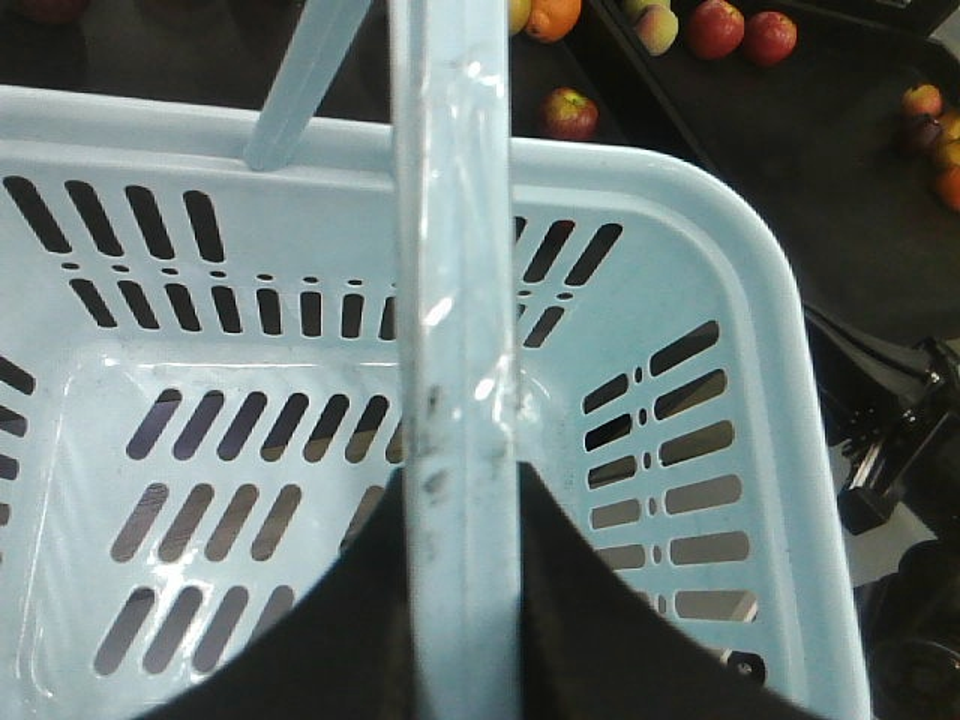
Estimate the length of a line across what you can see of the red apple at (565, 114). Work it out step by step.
True span ≈ 6.8 cm
Edge pixels: (540, 114), (597, 114)
Span in pixels = 597 − 540 = 57 px
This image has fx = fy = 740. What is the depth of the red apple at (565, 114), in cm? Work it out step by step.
Depth = focal length × true span ÷ span in pixels = 740 × 6.8 ÷ 57 = 88.3 cm
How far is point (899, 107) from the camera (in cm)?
156.0
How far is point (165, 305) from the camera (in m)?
0.290
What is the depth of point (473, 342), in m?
0.090
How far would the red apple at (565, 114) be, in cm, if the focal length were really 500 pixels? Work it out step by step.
Depth = focal length × true span ÷ span in pixels = 500 × 6.8 ÷ 57 = 59.6 cm
